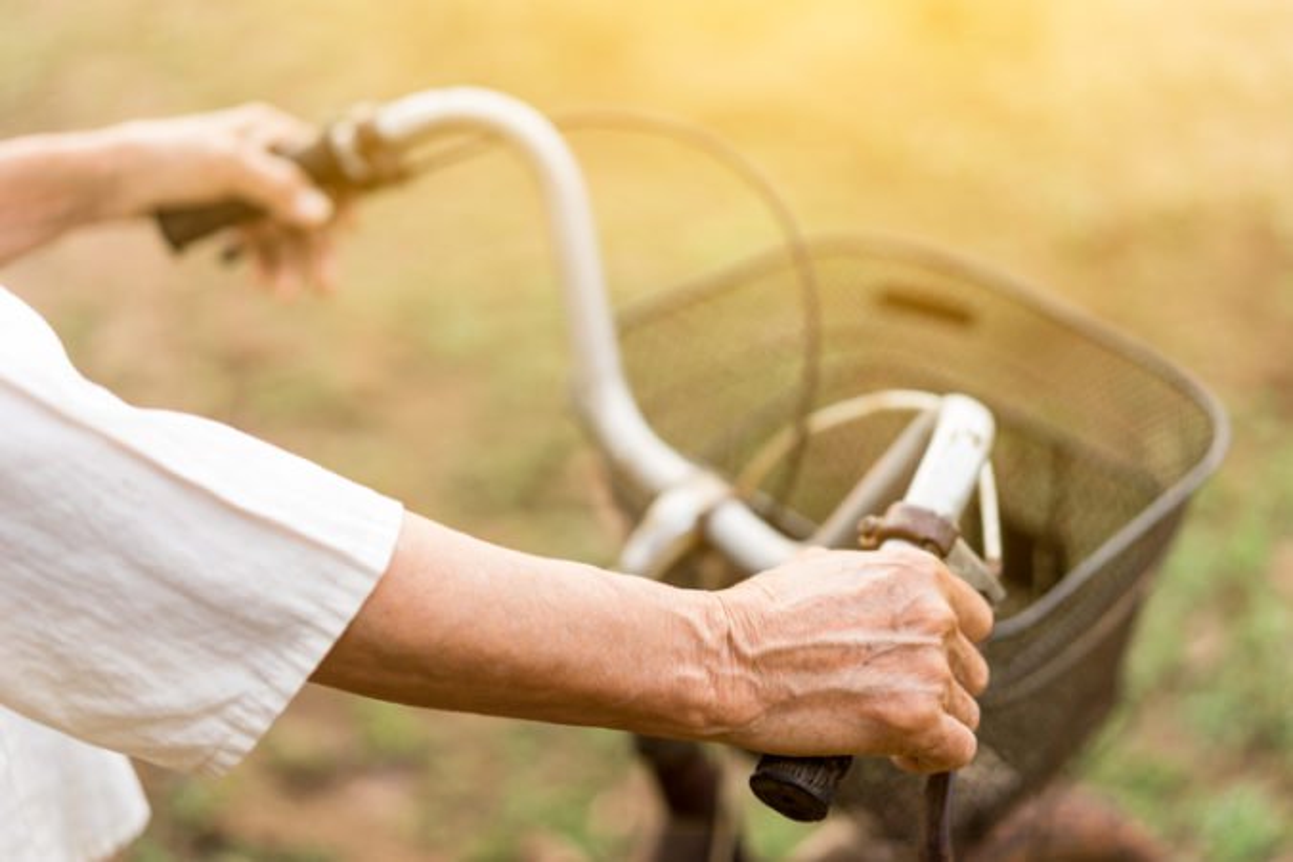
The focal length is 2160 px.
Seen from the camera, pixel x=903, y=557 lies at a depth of 876 mm.
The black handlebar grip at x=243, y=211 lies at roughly 1228 mm from the camera.
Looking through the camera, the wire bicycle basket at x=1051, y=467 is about 1255 mm away.
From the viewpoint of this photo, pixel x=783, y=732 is 863 mm away.
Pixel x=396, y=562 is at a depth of 824 mm.
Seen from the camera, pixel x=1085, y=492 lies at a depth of 1248 mm.
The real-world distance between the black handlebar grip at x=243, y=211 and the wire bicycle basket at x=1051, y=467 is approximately 486 mm.
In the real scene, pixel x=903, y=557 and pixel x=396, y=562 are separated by 206 mm, point to point.
